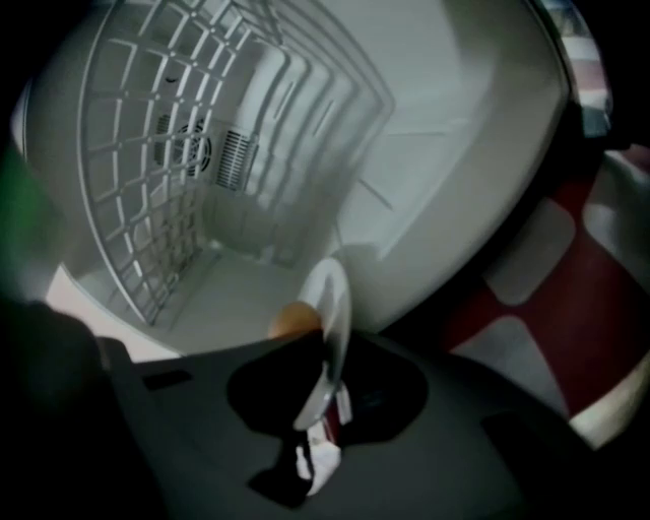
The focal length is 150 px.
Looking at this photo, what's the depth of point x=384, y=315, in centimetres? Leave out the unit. 8.7
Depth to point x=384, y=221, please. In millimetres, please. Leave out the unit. 106
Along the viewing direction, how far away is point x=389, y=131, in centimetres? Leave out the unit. 13.6
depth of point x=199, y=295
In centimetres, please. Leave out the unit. 19.3
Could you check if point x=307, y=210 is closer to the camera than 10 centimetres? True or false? false
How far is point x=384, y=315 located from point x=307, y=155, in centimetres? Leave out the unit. 22.0
